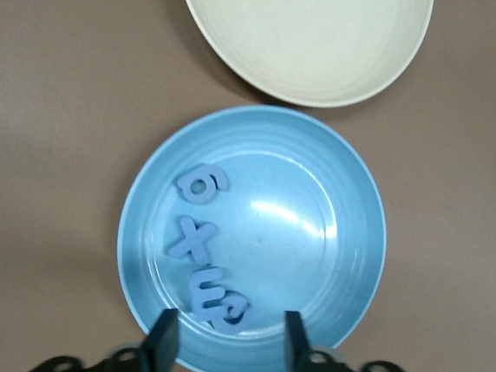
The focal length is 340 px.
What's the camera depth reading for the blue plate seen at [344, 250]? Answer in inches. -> roughly 10.8 inches
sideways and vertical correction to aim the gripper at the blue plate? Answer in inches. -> right: 3.4 inches, up: 0.8 inches
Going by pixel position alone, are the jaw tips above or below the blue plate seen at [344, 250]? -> below
